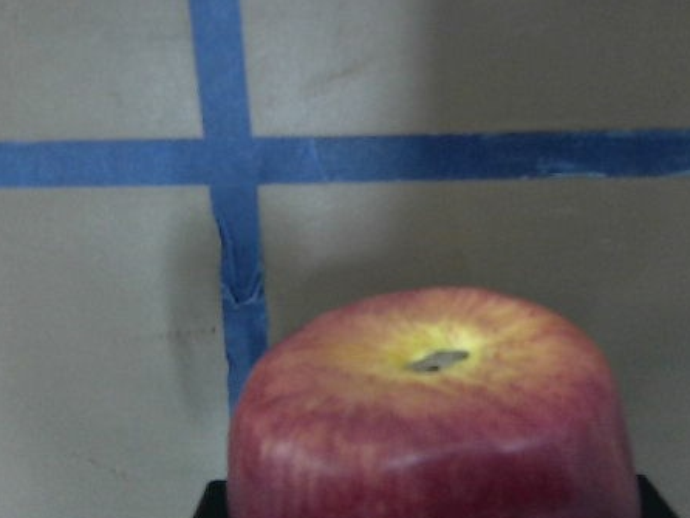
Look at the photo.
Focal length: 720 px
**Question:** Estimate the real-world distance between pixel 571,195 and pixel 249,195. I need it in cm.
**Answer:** Around 6.7 centimetres, point to point.

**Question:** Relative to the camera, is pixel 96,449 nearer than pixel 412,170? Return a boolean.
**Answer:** false

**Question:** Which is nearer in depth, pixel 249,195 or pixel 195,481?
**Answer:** Pixel 249,195, I think.

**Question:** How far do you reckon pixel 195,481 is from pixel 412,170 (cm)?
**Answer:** approx 9.3 centimetres

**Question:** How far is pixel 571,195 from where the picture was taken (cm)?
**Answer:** It's roughly 14.8 centimetres from the lens.

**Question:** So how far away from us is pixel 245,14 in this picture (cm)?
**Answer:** Looks like 13.8 centimetres.

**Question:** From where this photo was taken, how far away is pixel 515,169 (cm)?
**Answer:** It's 14.7 centimetres away.

